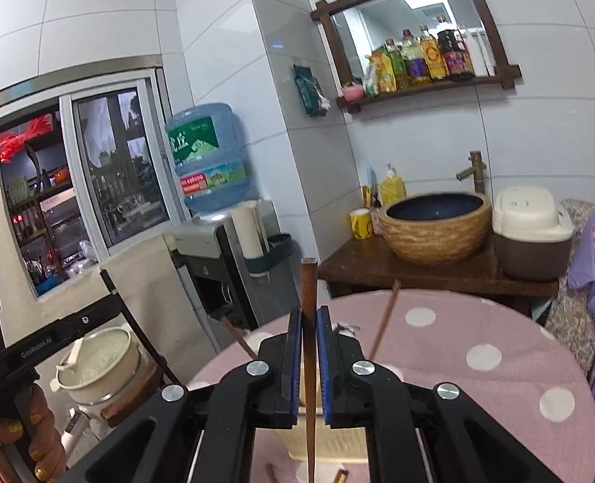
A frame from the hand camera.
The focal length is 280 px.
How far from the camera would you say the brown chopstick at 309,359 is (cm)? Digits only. 12.0
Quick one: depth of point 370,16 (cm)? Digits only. 84.1
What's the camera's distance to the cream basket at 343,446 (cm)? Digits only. 27.4
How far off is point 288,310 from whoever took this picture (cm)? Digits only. 113.1
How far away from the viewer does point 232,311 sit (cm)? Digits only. 113.8
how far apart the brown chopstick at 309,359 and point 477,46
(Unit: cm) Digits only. 106.6
